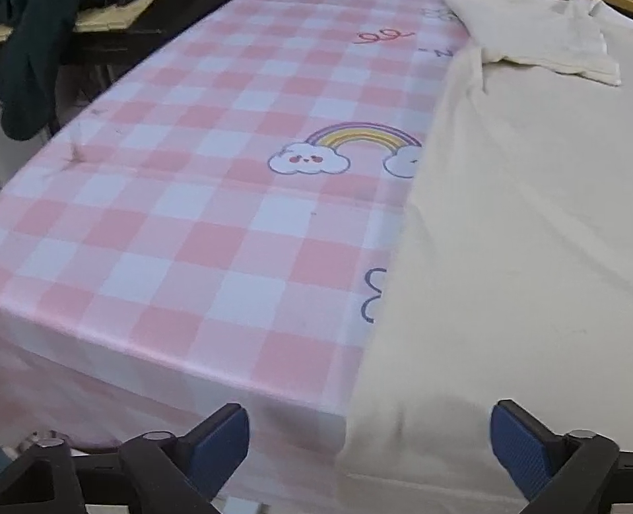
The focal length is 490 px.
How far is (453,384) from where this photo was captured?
0.536 feet

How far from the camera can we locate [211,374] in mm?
168

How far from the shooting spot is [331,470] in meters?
0.17

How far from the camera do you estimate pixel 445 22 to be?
423 millimetres

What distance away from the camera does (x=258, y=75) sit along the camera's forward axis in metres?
0.33

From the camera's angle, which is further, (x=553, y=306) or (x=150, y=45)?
(x=150, y=45)

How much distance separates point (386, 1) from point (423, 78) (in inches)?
7.55

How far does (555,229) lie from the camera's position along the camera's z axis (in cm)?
21.7

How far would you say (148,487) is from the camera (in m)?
0.07

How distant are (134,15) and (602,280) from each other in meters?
0.45

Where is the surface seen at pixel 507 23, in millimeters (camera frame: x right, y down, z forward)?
(183, -236, 423)

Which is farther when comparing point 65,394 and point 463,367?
point 65,394

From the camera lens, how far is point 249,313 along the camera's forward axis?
0.609 feet

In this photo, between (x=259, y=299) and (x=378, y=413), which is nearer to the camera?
(x=378, y=413)

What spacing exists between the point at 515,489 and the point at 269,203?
0.16m

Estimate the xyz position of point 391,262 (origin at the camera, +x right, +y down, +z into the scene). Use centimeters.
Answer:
(3.1, 0.2, 20.0)

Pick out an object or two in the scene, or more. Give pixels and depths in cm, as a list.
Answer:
- cream shirt [622, 246]: 21.3 cm

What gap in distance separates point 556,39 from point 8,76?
1.808 feet
